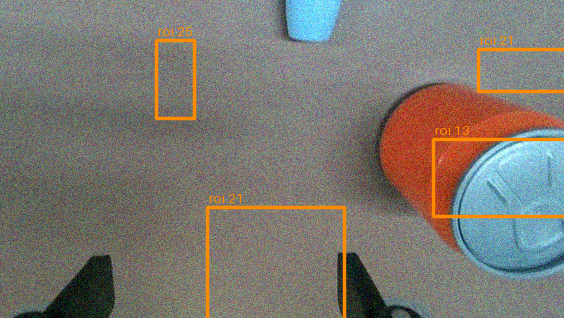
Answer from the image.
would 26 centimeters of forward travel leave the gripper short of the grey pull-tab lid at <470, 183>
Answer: no
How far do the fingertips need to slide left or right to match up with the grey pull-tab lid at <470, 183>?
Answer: 22.9 centimeters right
